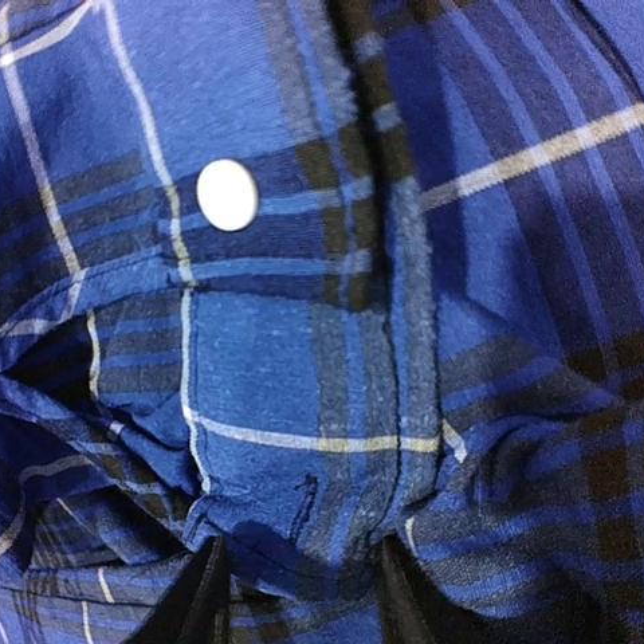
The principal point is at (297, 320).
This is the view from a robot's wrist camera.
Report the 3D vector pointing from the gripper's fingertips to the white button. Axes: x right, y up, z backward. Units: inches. -0.5, 2.9, 0.6
